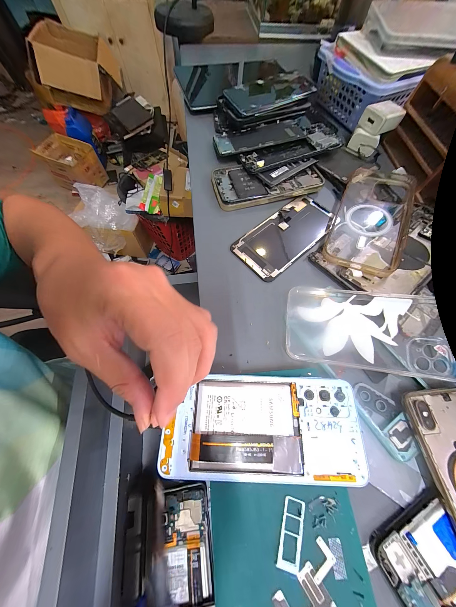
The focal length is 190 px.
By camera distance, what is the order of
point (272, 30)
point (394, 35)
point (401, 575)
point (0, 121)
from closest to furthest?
point (401, 575)
point (394, 35)
point (272, 30)
point (0, 121)

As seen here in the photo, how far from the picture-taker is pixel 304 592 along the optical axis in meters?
0.132

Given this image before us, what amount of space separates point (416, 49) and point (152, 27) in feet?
5.730

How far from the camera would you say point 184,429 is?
0.160 m

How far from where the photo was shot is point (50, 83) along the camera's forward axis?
1.082 metres

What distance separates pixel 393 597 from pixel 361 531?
36 millimetres

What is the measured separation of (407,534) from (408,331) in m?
0.171

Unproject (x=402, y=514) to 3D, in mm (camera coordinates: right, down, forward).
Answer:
(141, 170, 157)

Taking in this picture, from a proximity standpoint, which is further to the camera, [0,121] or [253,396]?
[0,121]

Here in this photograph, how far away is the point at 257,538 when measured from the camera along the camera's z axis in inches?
5.53

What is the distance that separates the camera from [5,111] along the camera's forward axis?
5.266 ft

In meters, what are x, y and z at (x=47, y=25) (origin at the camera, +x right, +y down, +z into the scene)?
(-1.118, -1.722, 1.204)

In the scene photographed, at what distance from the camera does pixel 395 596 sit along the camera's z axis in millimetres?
141

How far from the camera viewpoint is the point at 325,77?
1.174 feet

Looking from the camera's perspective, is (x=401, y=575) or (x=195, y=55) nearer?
(x=401, y=575)

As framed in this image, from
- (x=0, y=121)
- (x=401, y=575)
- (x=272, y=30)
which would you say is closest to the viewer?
(x=401, y=575)

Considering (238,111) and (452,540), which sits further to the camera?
(238,111)

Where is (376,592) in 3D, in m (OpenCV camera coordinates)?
(0.109, 0.214, 0.143)

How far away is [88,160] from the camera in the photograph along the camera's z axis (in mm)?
1162

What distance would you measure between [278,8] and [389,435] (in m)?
0.977

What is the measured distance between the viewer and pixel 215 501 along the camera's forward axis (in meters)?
0.144

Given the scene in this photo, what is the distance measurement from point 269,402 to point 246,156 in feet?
1.129

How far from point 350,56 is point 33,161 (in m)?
1.971
